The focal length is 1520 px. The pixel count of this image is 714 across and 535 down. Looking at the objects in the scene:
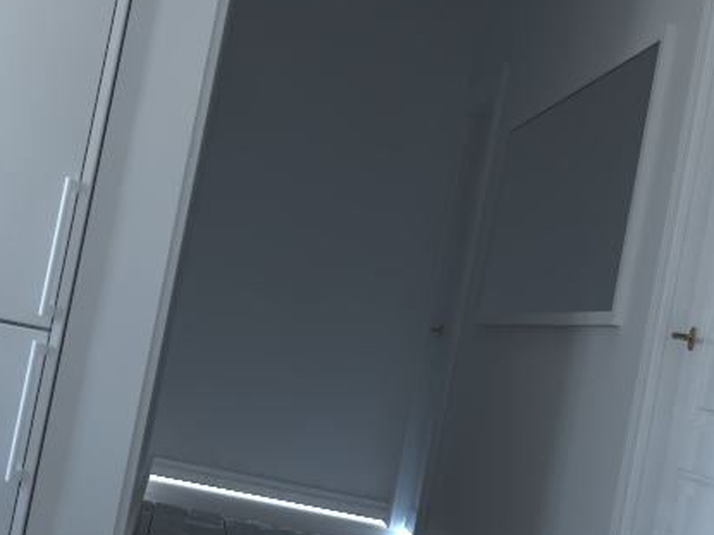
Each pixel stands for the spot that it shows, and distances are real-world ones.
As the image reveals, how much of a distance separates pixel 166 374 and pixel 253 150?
1400 millimetres

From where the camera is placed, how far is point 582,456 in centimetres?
496

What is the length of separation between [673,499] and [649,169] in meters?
1.12

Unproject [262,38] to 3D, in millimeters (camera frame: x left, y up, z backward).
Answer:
(555, 1339, -8835)

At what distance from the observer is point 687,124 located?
14.6ft

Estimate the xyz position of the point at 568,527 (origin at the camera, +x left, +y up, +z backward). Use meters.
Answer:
(-0.67, -0.83, -4.95)

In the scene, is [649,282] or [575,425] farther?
[575,425]

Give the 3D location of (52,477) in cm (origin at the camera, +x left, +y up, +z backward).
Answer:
(79, -55, -390)

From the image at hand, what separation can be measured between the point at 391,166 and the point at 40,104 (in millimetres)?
5154

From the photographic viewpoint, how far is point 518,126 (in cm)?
698

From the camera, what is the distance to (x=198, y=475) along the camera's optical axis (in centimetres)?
868

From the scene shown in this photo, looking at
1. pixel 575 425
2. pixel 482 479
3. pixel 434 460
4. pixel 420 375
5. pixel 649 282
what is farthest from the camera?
pixel 420 375

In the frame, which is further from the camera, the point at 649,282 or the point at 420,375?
the point at 420,375

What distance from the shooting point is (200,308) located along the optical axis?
8739mm

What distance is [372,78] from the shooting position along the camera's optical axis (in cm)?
890

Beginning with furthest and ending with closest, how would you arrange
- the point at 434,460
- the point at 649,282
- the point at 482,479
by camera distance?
the point at 434,460 → the point at 482,479 → the point at 649,282

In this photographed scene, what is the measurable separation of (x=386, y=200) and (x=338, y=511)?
1817 millimetres

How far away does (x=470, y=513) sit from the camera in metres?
6.50

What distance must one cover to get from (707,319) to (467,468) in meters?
2.70

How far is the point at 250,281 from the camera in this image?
8.78 m

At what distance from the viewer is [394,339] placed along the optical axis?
8855mm

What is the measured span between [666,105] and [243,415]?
4.48 meters

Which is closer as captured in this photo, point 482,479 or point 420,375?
point 482,479
